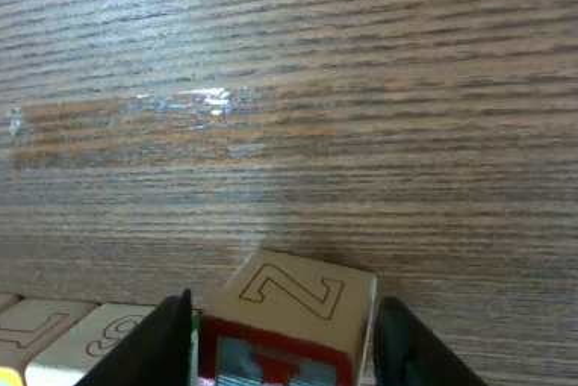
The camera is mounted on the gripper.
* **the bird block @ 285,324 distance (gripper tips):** 7 mm
